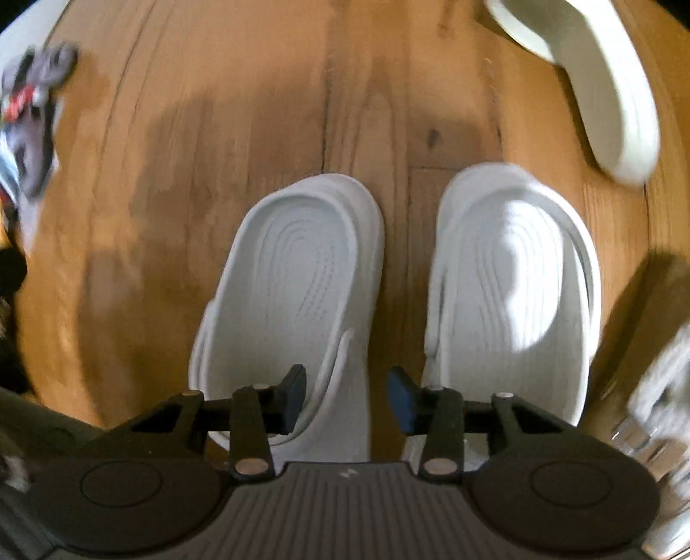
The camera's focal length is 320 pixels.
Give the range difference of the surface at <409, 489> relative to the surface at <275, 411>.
-1.5in.
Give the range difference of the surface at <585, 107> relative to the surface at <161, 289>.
-4.8in.
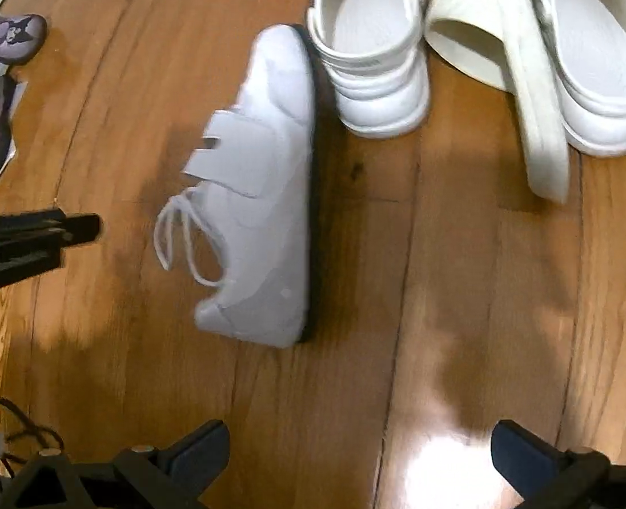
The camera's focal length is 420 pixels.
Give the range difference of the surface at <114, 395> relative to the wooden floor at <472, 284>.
3.6in.
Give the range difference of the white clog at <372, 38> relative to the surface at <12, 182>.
-9.0in.
